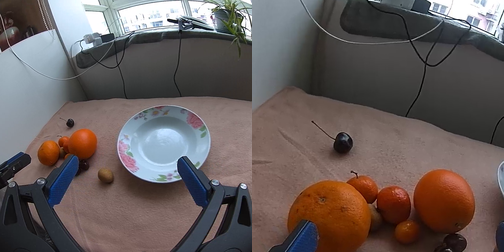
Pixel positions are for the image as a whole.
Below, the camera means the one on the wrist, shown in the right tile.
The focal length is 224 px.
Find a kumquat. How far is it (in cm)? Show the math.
Location: (407, 226)
Endpoints: (395, 238), (420, 226)
Size in pixels = sqrt((420 - 395)^2 + (238 - 226)^2) = 28 px
Physical size ≈ 2.7 cm
Depth = focal length * physical size / size in pixels = 224 * 2.7 / 28 = 21.6 cm
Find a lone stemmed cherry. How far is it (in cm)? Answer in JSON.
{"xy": [342, 142], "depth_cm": 28.5}
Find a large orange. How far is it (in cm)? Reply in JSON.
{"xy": [335, 211], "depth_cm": 16.1}
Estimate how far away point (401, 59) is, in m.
0.47
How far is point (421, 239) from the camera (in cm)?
22.4
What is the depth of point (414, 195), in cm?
23.5
